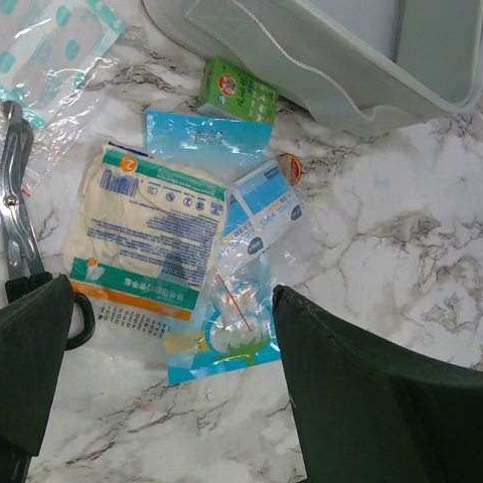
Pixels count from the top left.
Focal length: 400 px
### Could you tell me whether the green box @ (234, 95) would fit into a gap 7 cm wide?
yep

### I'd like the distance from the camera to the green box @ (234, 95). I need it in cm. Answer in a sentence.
As far as I can tell, the green box @ (234, 95) is 27 cm from the camera.

